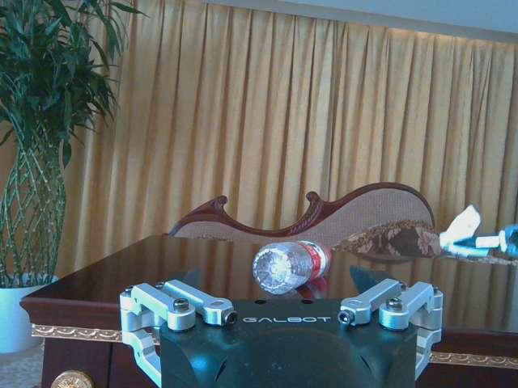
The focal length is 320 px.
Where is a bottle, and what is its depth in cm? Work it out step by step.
Position in the image: (283, 266)
Edges: (290, 241), (293, 289)
Apparent size = √((293 - 290)² + (289 - 241)²) = 48 px
True size ≈ 6.1 cm
Depth = focal length × true size / apparent size = 320 × 6.1 / 48 = 40.7 cm
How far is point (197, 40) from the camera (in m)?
2.465
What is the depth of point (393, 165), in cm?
262.3
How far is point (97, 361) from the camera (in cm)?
33.7
